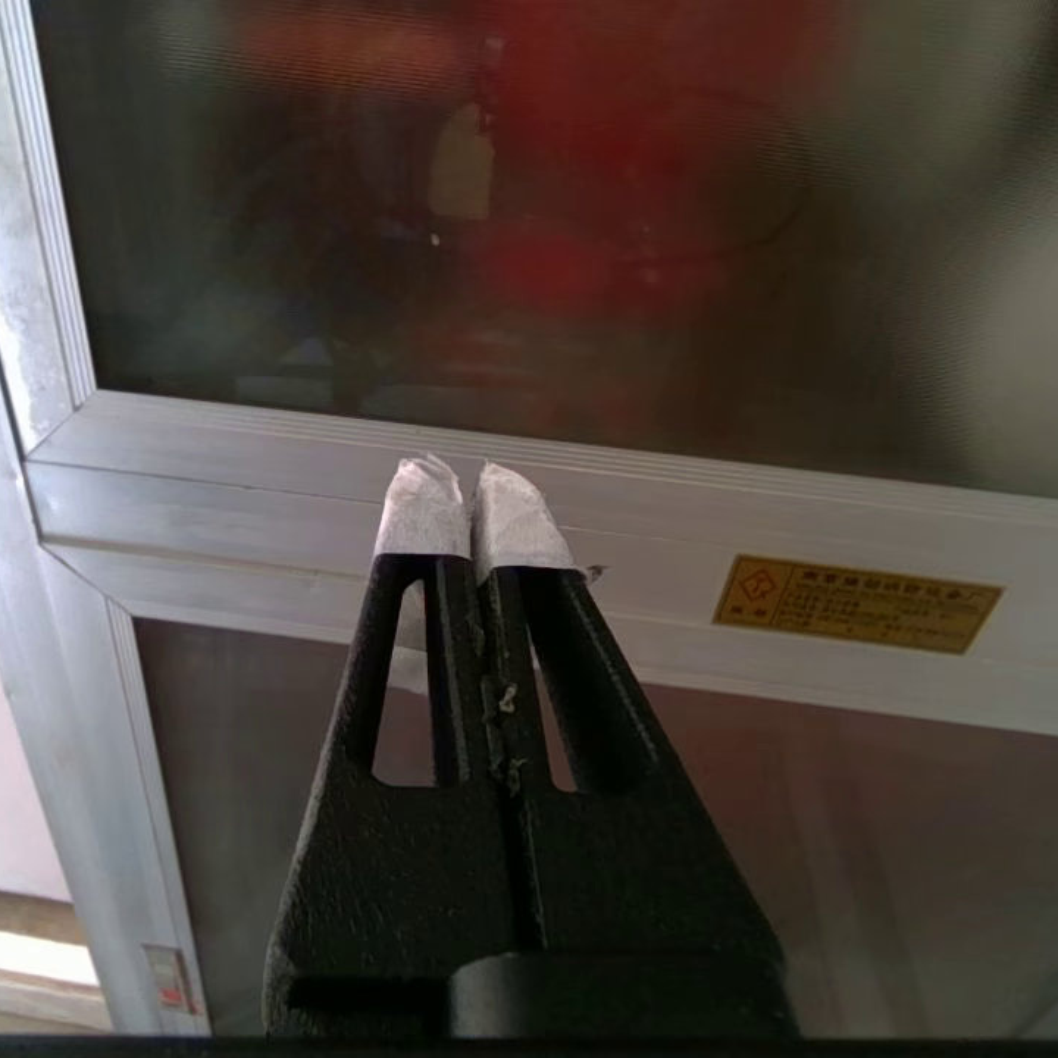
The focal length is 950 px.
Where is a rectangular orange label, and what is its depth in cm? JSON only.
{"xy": [857, 604], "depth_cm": 34.9}
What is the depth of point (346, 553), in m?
0.362
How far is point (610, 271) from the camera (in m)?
0.289
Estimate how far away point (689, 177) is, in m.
0.270
